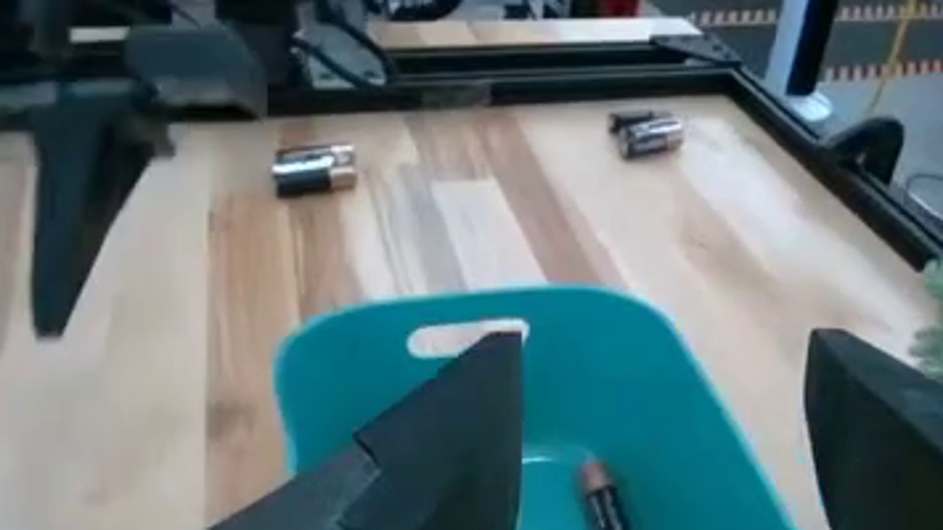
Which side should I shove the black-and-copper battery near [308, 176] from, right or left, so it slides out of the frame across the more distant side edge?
left
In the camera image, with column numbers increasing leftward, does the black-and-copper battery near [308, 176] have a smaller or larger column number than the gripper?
larger
